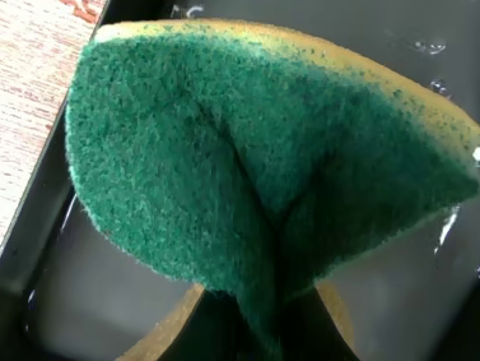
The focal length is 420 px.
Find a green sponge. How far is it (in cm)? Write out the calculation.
Position in the image: (264, 154)
Endpoints: (90, 44), (383, 240)
Size in pixels = √((383 - 90)² + (240 - 44)²) = 353 px
Actual size ≈ 5.8 cm
Distance = focal length · actual size / size in pixels = 420 · 5.8 / 353 = 6.9 cm
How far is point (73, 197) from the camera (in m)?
0.152
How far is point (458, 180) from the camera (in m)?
0.063
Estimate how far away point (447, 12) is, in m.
0.158
